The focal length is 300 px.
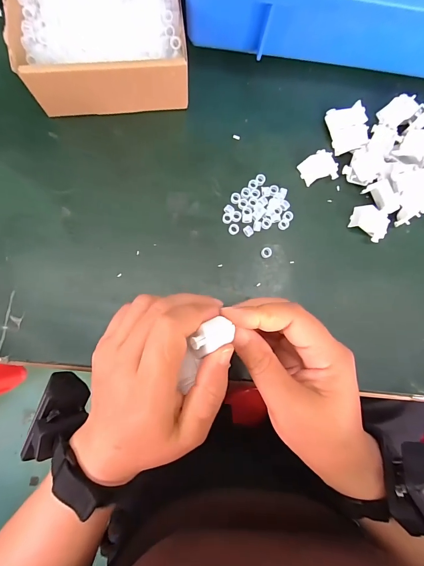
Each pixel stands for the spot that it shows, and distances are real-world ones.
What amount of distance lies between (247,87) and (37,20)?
0.186 m

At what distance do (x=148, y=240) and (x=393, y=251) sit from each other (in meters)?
0.224

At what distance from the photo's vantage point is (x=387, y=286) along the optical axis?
0.279 m

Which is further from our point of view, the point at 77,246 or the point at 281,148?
the point at 281,148

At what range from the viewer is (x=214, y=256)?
0.273m

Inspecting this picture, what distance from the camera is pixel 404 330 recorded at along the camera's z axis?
275mm

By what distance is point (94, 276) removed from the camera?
0.260 metres

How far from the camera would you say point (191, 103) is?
0.289 metres

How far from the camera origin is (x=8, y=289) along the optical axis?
10.04 inches

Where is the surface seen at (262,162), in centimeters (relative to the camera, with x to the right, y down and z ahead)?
(4.7, -11.3, 28.6)

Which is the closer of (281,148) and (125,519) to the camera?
(281,148)

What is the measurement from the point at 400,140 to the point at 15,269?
367 mm

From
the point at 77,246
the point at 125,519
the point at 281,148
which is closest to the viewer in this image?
the point at 77,246

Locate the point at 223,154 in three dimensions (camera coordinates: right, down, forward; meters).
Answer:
(0.011, -0.121, 0.287)

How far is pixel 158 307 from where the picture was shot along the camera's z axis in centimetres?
18.7

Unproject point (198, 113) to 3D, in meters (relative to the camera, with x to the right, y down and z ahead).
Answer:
(-0.013, -0.161, 0.289)

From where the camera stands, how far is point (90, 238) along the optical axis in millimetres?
266

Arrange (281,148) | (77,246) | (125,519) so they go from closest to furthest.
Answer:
1. (77,246)
2. (281,148)
3. (125,519)

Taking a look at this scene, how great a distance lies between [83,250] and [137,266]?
0.048m

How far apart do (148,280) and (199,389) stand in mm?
114

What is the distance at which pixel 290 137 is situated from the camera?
290 mm

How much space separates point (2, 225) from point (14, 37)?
0.472 feet
